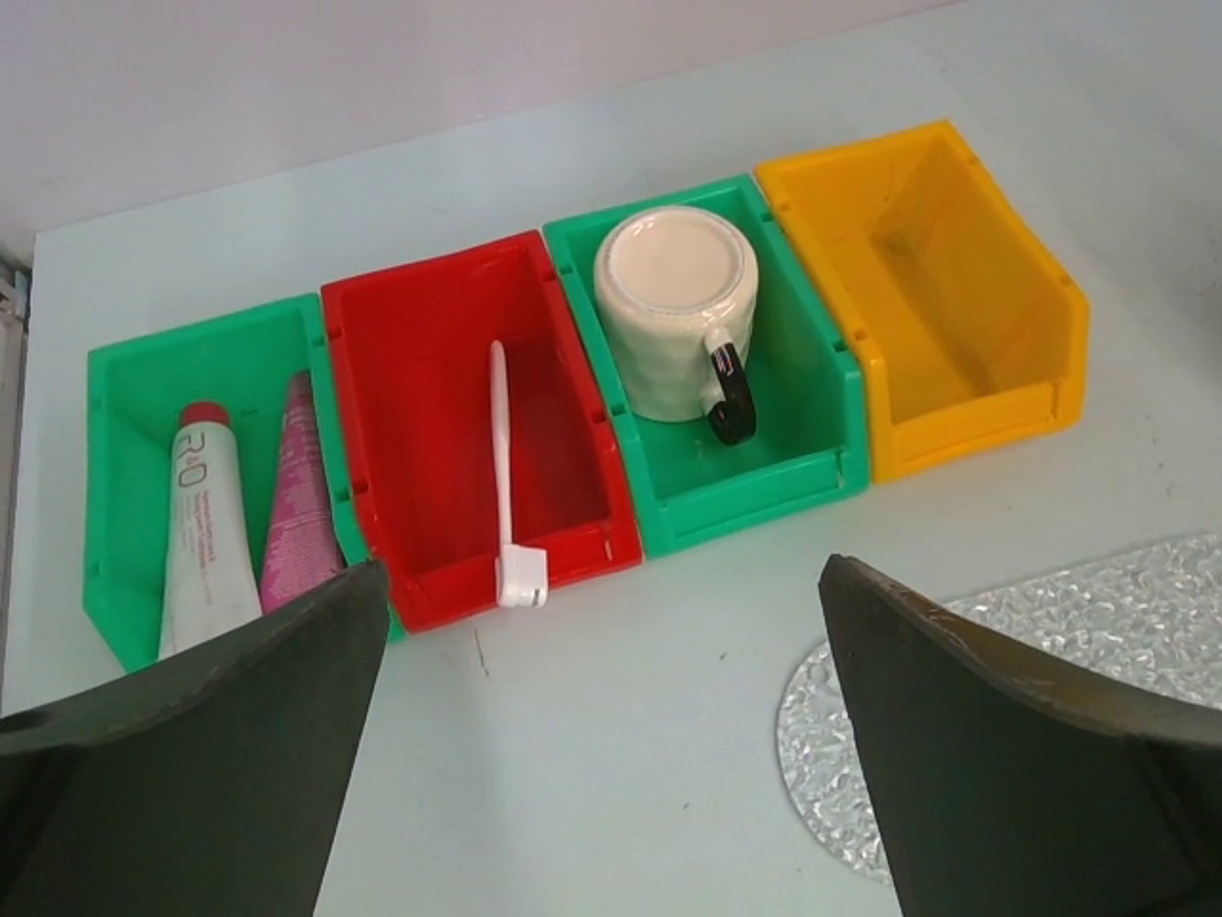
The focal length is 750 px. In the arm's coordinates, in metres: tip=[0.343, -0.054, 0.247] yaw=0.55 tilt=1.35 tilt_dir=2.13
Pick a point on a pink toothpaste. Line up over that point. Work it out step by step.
Pink toothpaste: pixel (302, 558)
Where the gripper would land: (649, 724)
Offset right in the image ~ -0.167 m
Offset up in the image ~ 0.073 m
Image right, in the arm's axes = (cos(yaw), sin(yaw)) = (cos(0.55), sin(0.55)) = (0.853, 0.523)
Image up, in the arm's axes = (-sin(yaw), cos(yaw)) = (-0.523, 0.853)
Move = offset right * image right + offset up * image up = -0.167 * (0.853, 0.523) + 0.073 * (-0.523, 0.853) = (-0.181, -0.025) m
New position = tip + move = (0.343, -0.054) + (-0.181, -0.025) = (0.162, -0.079) m
Distance to move = sqrt((-0.181)**2 + (-0.025)**2) = 0.183 m
Lined up to begin with (within 0.02 m)? 0.183 >= 0.02, so no
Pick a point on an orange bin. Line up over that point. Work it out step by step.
Orange bin: pixel (961, 316)
Where the gripper would land: (649, 724)
Offset right in the image ~ 0.196 m
Offset up in the image ~ 0.230 m
Image right, in the arm's axes = (cos(yaw), sin(yaw)) = (cos(0.55), sin(0.55)) = (0.853, 0.523)
Image up, in the arm's axes = (-sin(yaw), cos(yaw)) = (-0.523, 0.853)
Move = offset right * image right + offset up * image up = 0.196 * (0.853, 0.523) + 0.230 * (-0.523, 0.853) = (0.047, 0.299) m
New position = tip + move = (0.343, -0.054) + (0.047, 0.299) = (0.390, 0.245) m
Distance to move = sqrt(0.047**2 + 0.299**2) = 0.303 m
Lined up to begin with (within 0.02 m)? 0.303 >= 0.02, so no
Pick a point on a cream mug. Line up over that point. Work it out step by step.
Cream mug: pixel (676, 272)
Where the gripper would land: (649, 724)
Offset right in the image ~ 0.022 m
Offset up in the image ~ 0.207 m
Image right, in the arm's axes = (cos(yaw), sin(yaw)) = (cos(0.55), sin(0.55)) = (0.853, 0.523)
Image up, in the arm's axes = (-sin(yaw), cos(yaw)) = (-0.523, 0.853)
Move = offset right * image right + offset up * image up = 0.022 * (0.853, 0.523) + 0.207 * (-0.523, 0.853) = (-0.089, 0.188) m
New position = tip + move = (0.343, -0.054) + (-0.089, 0.188) = (0.254, 0.134) m
Distance to move = sqrt((-0.089)**2 + 0.188**2) = 0.208 m
Lined up to begin with (within 0.02 m)? 0.208 >= 0.02, so no
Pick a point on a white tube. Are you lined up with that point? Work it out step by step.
White tube: pixel (210, 577)
Where the gripper would land: (649, 724)
Offset right in the image ~ -0.210 m
Offset up in the image ~ 0.063 m
Image right, in the arm's axes = (cos(yaw), sin(yaw)) = (cos(0.55), sin(0.55)) = (0.853, 0.523)
Image up, in the arm's axes = (-sin(yaw), cos(yaw)) = (-0.523, 0.853)
Move = offset right * image right + offset up * image up = -0.210 * (0.853, 0.523) + 0.063 * (-0.523, 0.853) = (-0.212, -0.056) m
New position = tip + move = (0.343, -0.054) + (-0.212, -0.056) = (0.131, -0.110) m
Distance to move = sqrt((-0.212)**2 + (-0.056)**2) = 0.219 m
Lined up (within 0.02 m)? 0.219 >= 0.02, so no
